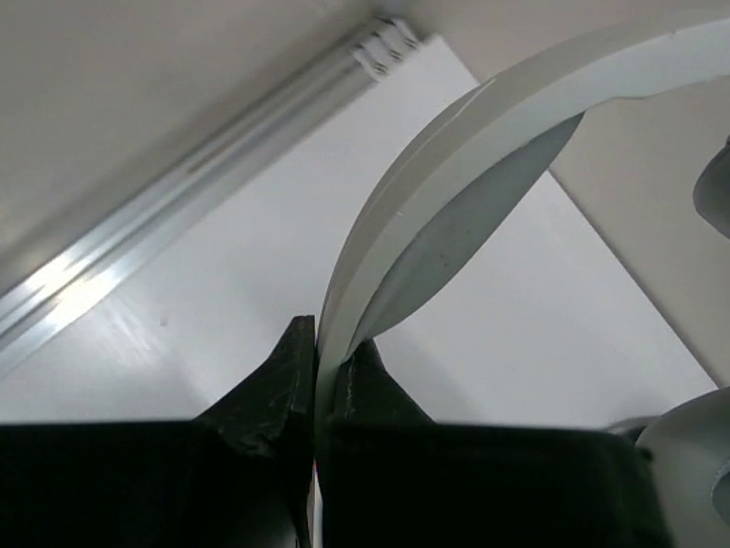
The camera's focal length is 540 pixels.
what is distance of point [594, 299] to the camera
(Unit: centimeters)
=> Roughly 65.9 centimeters.
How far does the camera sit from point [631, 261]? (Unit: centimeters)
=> Roughly 67.6 centimeters.
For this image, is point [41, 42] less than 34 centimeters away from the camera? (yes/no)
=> Yes.
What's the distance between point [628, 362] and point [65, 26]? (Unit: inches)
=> Roughly 26.3 inches.
